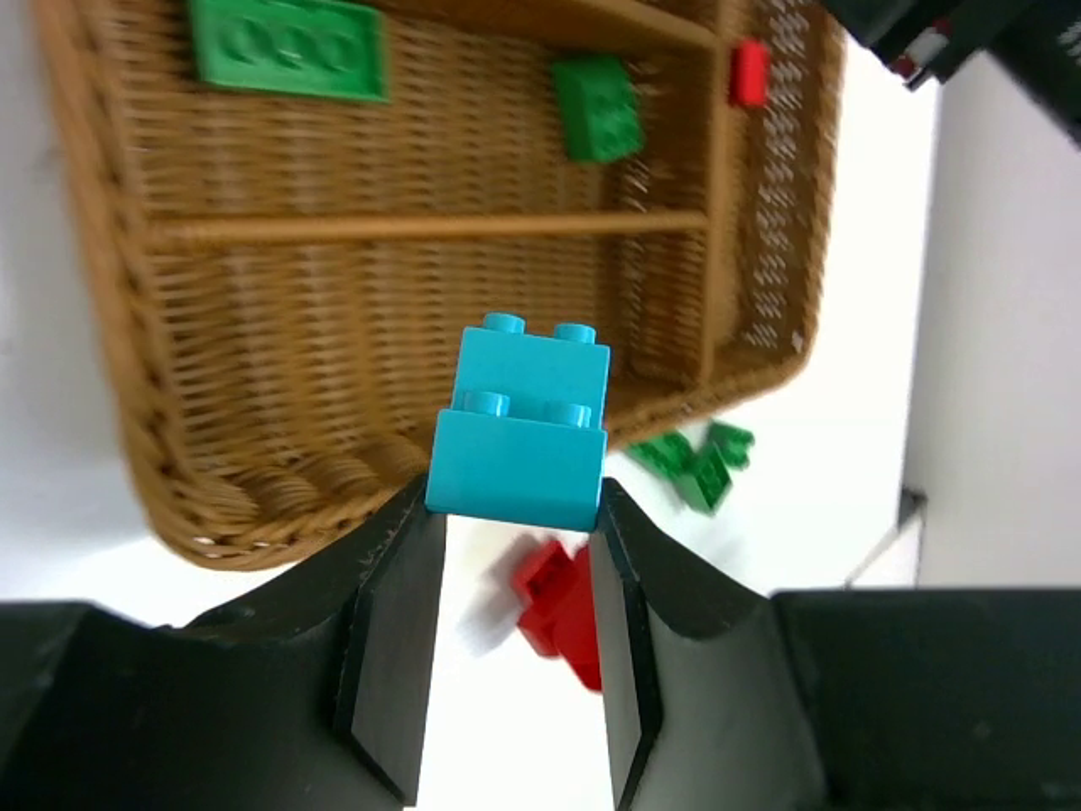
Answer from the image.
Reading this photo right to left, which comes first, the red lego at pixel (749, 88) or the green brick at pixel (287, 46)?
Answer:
The red lego.
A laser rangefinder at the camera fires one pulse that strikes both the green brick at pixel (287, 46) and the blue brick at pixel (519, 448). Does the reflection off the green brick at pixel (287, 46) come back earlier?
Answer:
No.
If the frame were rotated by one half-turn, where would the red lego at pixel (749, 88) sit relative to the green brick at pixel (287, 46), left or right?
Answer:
Left.
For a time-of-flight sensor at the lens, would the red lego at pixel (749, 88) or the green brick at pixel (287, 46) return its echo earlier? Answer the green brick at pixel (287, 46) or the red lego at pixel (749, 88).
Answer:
The green brick.
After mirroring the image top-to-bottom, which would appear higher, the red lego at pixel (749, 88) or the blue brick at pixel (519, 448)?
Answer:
The blue brick.
